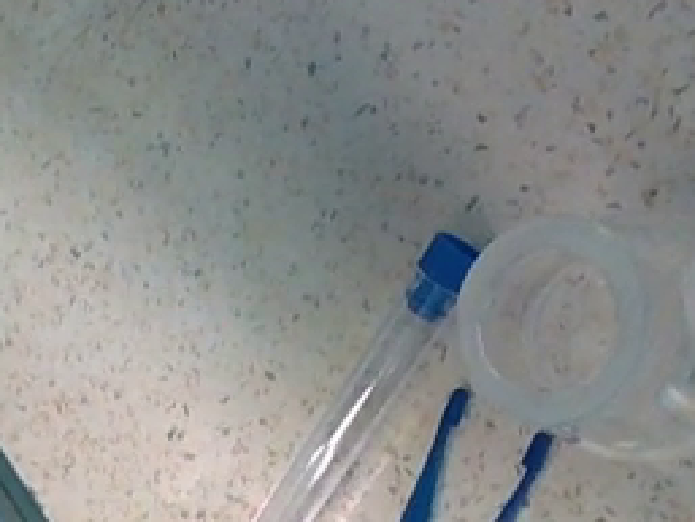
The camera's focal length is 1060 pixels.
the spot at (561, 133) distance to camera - 11 inches
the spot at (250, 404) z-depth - 13 inches
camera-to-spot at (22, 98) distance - 17 inches
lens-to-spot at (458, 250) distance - 11 inches
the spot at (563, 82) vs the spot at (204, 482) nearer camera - The spot at (563, 82)
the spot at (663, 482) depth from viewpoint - 10 inches
